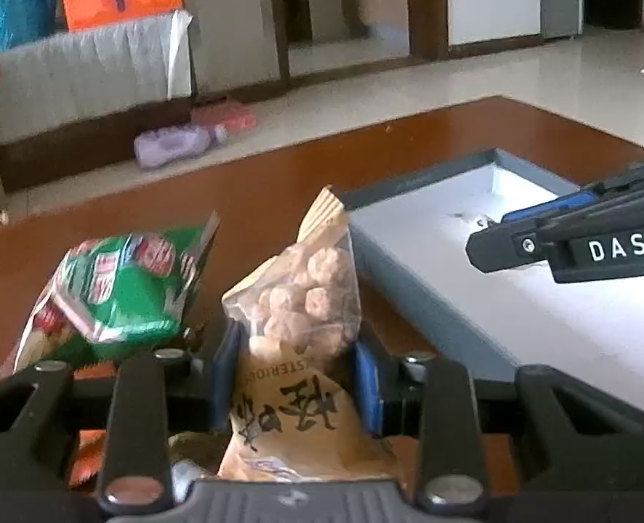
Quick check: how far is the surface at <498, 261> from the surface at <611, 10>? 493 cm.
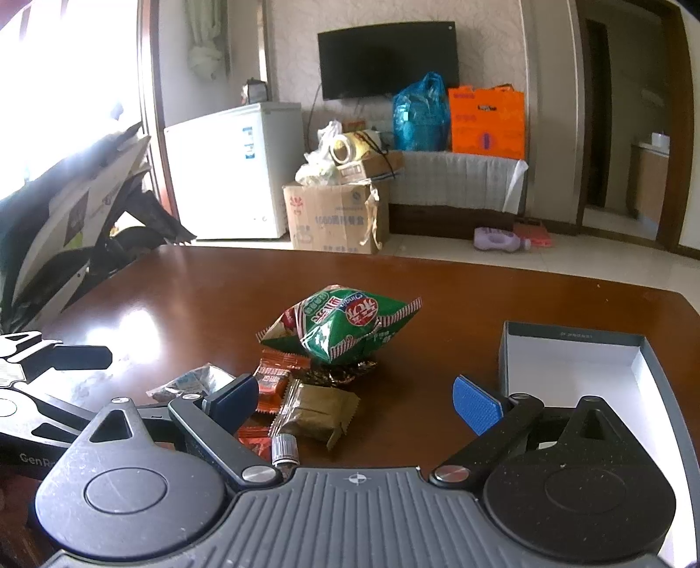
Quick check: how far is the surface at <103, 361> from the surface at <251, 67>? 274 cm.
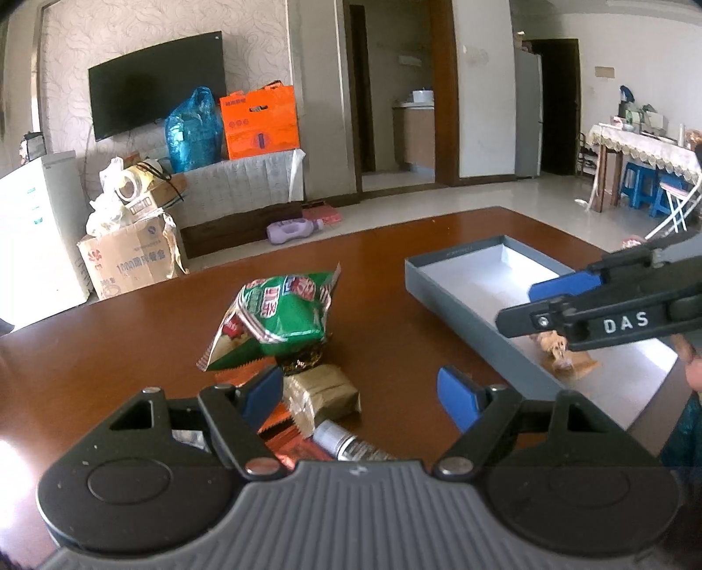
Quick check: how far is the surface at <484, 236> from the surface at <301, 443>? 48 cm.
